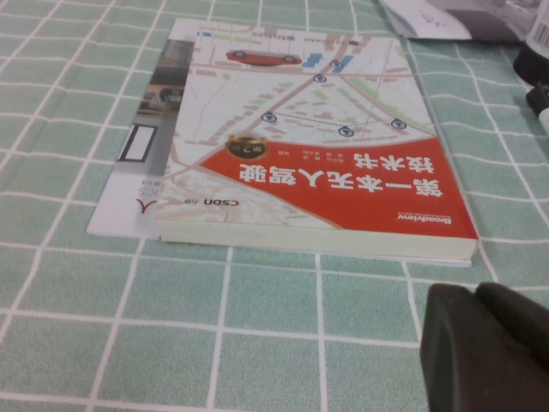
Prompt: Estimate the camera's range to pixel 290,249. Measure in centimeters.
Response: 29.5

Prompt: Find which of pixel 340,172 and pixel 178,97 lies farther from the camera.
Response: pixel 178,97

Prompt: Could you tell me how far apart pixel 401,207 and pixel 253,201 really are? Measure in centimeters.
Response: 8.5

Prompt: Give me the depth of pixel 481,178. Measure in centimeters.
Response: 36.3

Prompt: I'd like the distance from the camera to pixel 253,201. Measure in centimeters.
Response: 29.5

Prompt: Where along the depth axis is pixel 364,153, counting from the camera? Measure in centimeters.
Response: 33.9

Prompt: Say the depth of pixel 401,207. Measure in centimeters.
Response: 30.1

